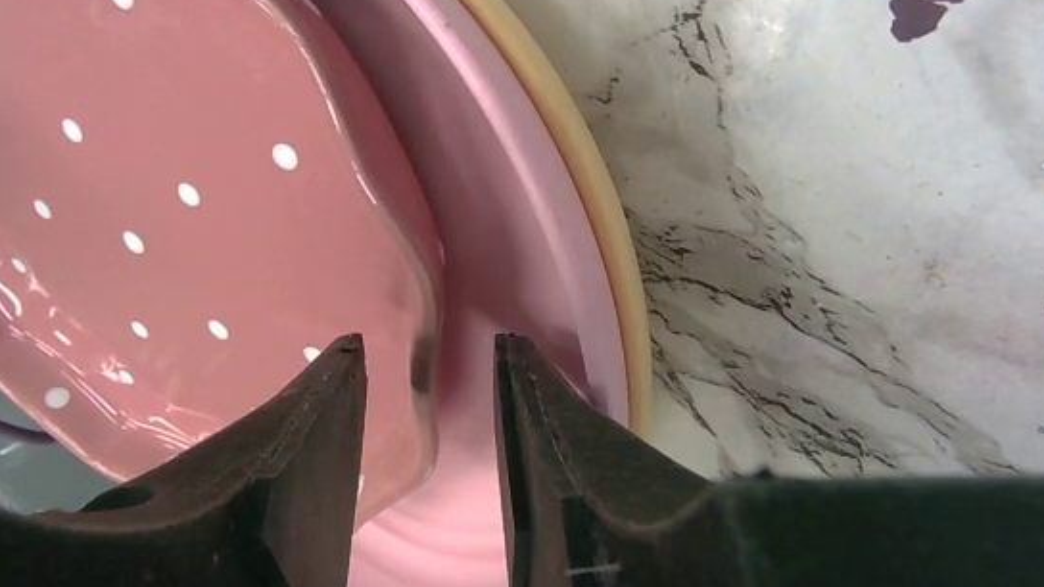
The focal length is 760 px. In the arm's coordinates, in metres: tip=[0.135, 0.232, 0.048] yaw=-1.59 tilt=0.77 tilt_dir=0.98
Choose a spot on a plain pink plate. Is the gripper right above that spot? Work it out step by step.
Plain pink plate: pixel (505, 286)
Going straight down, the gripper lands at: (433, 353)
Offset right in the image ≈ 0.005 m
Offset up in the image ≈ 0.009 m
Image right, in the arm's axes = (cos(yaw), sin(yaw)) = (cos(-1.59), sin(-1.59)) = (-0.019, -1.000)
Image up, in the arm's axes = (-sin(yaw), cos(yaw)) = (1.000, -0.019)
Move = offset right * image right + offset up * image up = 0.005 * (-0.019, -1.000) + 0.009 * (1.000, -0.019) = (0.009, -0.005) m
New position = tip + move = (0.135, 0.232) + (0.009, -0.005) = (0.144, 0.227) m
Distance to move = sqrt(0.009^2 + (-0.005)^2) = 0.010 m
Lined up (within 0.02 m)? 0.010 < 0.02, so yes
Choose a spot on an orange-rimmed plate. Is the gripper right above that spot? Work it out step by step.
Orange-rimmed plate: pixel (601, 219)
Going straight down, the gripper lands at: (433, 353)
Offset right in the image ≈ 0.031 m
Offset up in the image ≈ 0.036 m
Image right, in the arm's axes = (cos(yaw), sin(yaw)) = (cos(-1.59), sin(-1.59)) = (-0.019, -1.000)
Image up, in the arm's axes = (-sin(yaw), cos(yaw)) = (1.000, -0.019)
Move = offset right * image right + offset up * image up = 0.031 * (-0.019, -1.000) + 0.036 * (1.000, -0.019) = (0.035, -0.032) m
New position = tip + move = (0.135, 0.232) + (0.035, -0.032) = (0.170, 0.200) m
Distance to move = sqrt(0.035^2 + (-0.032)^2) = 0.047 m
Lined up (within 0.02 m)? 0.047 >= 0.02, so no
